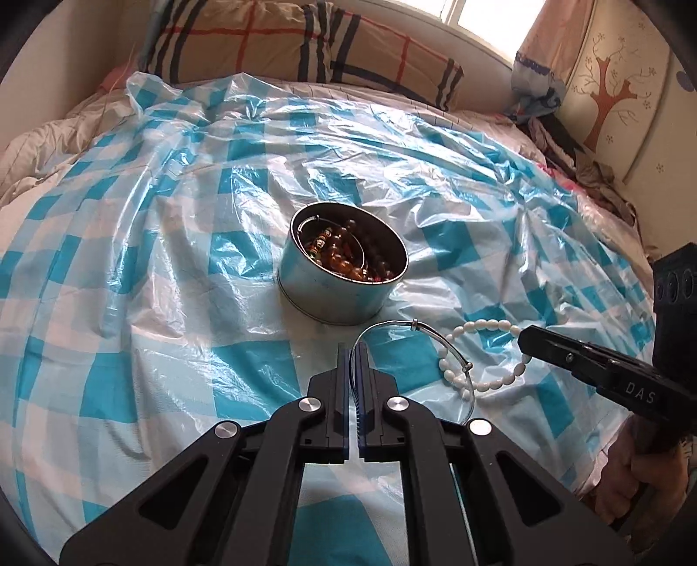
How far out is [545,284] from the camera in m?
0.28

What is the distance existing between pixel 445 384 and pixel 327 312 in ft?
0.35

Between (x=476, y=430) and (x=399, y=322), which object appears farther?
(x=399, y=322)

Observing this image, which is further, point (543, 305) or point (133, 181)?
point (543, 305)

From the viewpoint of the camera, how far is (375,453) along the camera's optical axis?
6.7cm

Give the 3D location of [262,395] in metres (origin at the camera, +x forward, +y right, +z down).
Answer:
(0.149, -0.051, 0.068)

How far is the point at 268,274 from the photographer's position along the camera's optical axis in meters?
0.21

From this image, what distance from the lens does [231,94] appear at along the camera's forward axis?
480 mm

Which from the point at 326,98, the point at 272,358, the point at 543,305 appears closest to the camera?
the point at 272,358

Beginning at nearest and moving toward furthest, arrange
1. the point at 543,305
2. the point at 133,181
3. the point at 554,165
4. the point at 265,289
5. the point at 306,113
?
the point at 265,289
the point at 133,181
the point at 543,305
the point at 306,113
the point at 554,165

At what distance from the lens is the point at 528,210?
1.356 feet

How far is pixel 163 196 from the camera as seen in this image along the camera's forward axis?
0.744 ft

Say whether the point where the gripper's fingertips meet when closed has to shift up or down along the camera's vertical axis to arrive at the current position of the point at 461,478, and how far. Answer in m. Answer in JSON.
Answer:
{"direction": "down", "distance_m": 0.024}

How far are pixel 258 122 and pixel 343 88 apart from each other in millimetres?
389

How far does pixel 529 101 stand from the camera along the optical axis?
0.94m

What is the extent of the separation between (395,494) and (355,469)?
0.095ft

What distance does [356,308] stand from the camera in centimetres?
19.8

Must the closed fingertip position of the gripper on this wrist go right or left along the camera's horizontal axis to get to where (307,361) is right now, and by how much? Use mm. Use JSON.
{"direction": "left", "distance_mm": 26}

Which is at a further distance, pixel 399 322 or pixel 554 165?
pixel 554 165

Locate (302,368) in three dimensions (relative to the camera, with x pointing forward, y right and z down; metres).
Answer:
(0.170, -0.029, 0.056)

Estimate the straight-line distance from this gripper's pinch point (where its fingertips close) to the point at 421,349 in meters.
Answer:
0.10

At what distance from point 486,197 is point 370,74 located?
0.70m

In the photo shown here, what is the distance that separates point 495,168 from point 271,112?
0.56 meters

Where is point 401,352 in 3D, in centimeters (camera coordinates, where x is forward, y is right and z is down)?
(19.7, 4.2, 5.3)

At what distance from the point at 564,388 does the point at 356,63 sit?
1039mm

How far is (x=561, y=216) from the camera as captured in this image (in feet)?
1.48

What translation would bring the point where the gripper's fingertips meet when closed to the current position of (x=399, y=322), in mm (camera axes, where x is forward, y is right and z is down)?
(88, 44, -2)
